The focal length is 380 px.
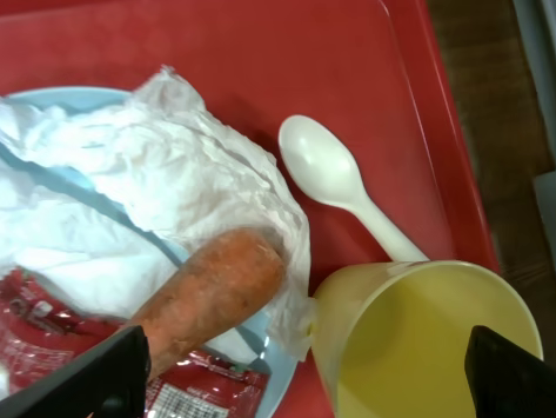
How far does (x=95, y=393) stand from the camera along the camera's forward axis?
2.99 inches

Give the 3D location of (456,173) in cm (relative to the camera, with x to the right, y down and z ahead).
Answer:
(9.9, -2.0, 20.4)

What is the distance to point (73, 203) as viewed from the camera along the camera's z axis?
0.173 meters

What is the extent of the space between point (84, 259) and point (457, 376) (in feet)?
0.548

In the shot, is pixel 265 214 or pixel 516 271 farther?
pixel 516 271

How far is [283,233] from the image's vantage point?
167 millimetres

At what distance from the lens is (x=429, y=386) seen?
0.504 ft

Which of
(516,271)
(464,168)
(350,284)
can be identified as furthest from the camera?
(516,271)

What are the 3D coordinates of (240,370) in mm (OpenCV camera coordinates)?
(-17, 75, 178)

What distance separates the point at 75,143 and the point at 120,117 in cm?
2.4

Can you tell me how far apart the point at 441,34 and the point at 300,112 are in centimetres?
10.2

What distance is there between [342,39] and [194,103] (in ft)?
0.330

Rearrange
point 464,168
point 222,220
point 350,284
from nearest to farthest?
point 350,284, point 222,220, point 464,168

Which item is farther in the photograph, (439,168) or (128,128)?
(439,168)

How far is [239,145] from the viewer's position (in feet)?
0.525

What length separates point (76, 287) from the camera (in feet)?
0.577

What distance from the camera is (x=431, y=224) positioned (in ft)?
0.692

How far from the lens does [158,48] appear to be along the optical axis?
19.2cm

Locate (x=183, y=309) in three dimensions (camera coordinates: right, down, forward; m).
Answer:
(-0.037, 0.039, 0.154)

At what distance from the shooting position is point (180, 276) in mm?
162

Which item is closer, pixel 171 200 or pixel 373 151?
pixel 171 200

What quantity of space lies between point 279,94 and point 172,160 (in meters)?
0.070

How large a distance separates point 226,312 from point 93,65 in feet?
0.433
